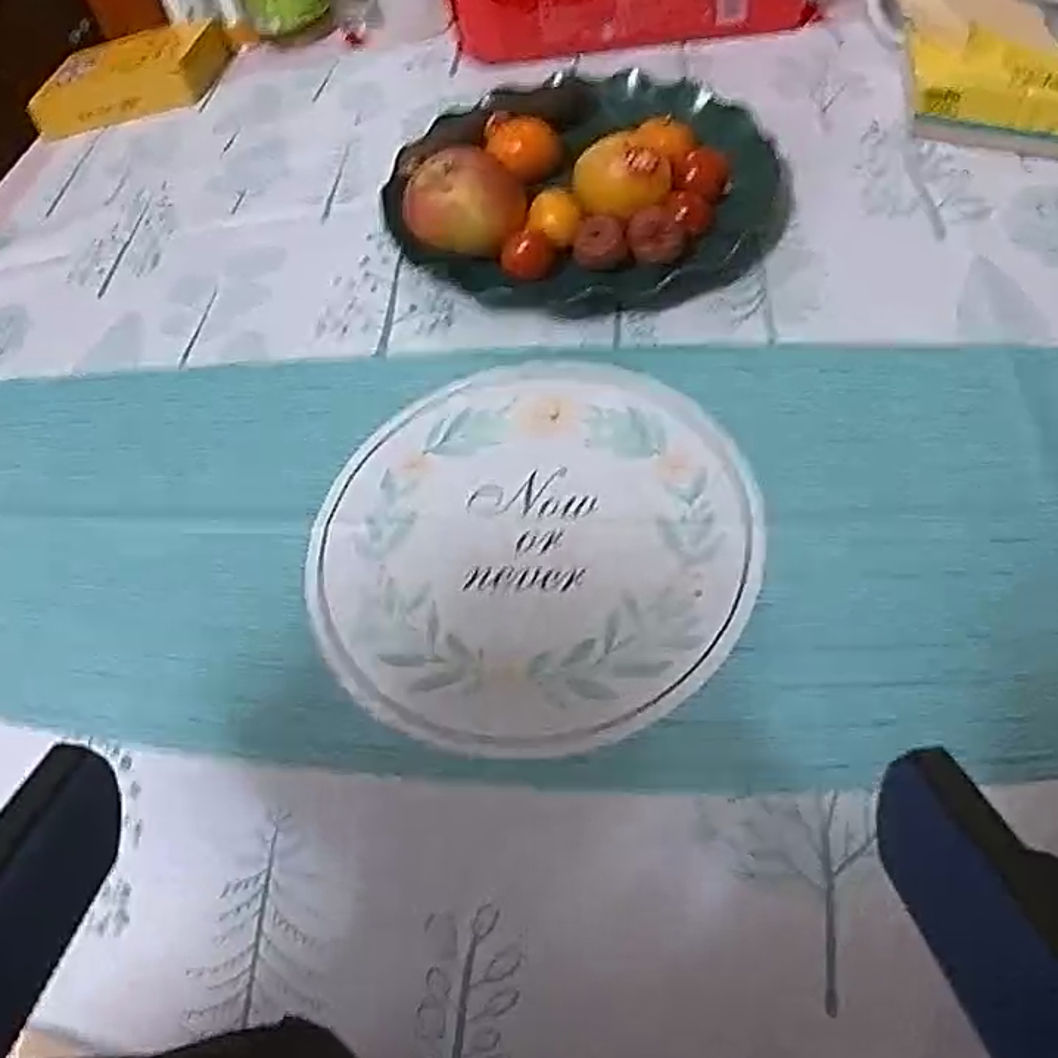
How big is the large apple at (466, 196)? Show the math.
True span ≈ 6.4 cm
Edges: (424, 248), (496, 161)
Apparent span = √((496 - 424)² + (248 - 161)²) = 113 px
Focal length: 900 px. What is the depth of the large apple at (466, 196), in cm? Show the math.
Depth = focal length × true span / apparent span = 900 × 6.4 / 113 = 51.0 cm
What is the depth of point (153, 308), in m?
0.559
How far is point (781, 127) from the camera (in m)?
0.563
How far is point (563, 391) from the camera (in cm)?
45.1
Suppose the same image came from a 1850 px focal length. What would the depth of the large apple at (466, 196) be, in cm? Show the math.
Depth = focal length × true span / apparent span = 1850 × 6.4 / 113 = 104.8 cm
